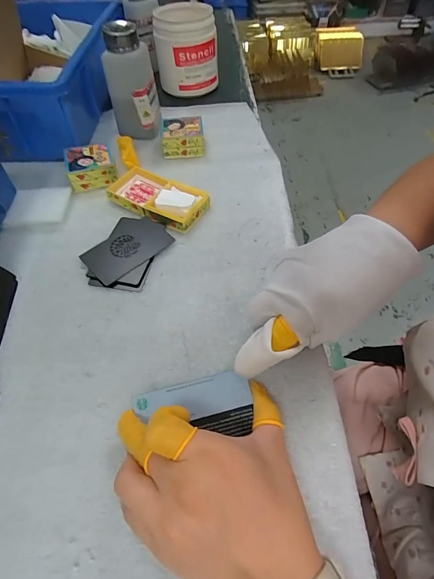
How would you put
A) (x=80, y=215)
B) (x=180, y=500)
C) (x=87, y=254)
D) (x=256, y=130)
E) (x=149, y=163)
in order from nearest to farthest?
(x=180, y=500) → (x=87, y=254) → (x=80, y=215) → (x=149, y=163) → (x=256, y=130)

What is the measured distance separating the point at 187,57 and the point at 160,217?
0.295 m

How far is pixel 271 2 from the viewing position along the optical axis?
7.065 feet

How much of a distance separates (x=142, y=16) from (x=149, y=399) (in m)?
0.606

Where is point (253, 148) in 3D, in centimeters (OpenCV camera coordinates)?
(4.9, -19.0, 44.7)

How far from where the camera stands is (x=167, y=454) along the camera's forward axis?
0.589ft

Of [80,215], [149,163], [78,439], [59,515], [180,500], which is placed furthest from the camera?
[149,163]

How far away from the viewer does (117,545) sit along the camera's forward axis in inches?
7.91

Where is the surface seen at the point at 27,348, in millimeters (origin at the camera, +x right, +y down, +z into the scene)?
(-159, 50, 279)

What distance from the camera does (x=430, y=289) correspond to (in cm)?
48.8

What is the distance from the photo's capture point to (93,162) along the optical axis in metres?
0.389

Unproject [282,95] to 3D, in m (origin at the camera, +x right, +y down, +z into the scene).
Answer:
(0.394, -1.171, 2.007)

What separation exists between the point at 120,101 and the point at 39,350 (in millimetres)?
324

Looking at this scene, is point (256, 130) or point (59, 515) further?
point (256, 130)

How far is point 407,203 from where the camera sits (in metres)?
0.282

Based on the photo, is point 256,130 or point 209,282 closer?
point 209,282

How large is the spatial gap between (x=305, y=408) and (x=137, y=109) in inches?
15.94

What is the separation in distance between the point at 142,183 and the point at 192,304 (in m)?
0.185

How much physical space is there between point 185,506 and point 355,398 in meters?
0.299

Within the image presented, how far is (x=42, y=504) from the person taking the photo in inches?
8.41

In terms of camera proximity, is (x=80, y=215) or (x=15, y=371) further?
(x=80, y=215)

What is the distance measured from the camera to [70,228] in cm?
36.4

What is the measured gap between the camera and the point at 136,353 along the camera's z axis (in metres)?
0.273
